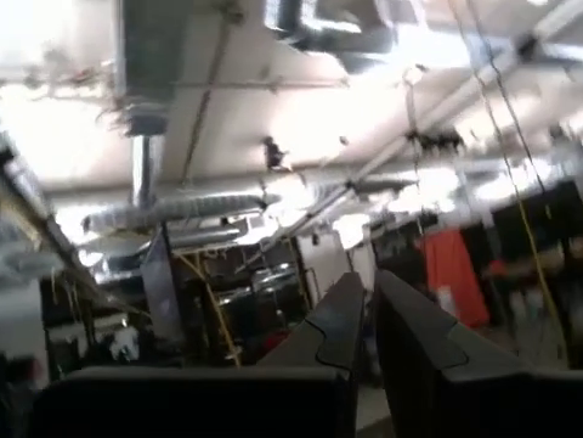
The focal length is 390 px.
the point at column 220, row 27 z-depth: 8.1 feet
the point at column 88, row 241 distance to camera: 16.1 feet
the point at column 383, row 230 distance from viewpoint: 16.5 feet
